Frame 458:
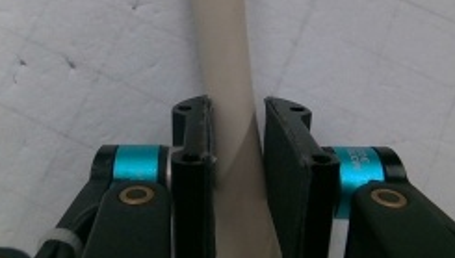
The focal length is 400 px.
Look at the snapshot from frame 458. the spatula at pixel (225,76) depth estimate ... 9.7 centimeters
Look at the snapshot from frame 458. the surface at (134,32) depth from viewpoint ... 11.5 centimeters
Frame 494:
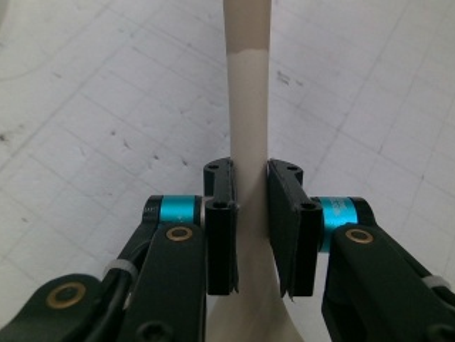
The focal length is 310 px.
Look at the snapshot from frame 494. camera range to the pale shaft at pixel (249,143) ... 9.1 centimeters
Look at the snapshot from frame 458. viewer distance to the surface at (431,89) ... 12.0 centimeters
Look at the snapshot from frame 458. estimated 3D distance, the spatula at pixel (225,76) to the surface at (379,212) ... 4.7 centimeters
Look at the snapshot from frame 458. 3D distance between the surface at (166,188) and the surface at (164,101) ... 4.8 centimeters
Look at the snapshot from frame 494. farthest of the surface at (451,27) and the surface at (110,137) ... The surface at (451,27)
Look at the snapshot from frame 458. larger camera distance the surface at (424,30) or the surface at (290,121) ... The surface at (424,30)
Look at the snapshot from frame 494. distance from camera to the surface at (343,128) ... 16.5 centimeters
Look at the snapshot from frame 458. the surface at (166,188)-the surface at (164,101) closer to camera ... The surface at (166,188)
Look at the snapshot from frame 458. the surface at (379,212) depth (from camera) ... 6.7 centimeters
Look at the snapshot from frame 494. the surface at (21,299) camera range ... 12.3 centimeters
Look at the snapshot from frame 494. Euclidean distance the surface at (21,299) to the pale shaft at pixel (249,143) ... 11.3 centimeters
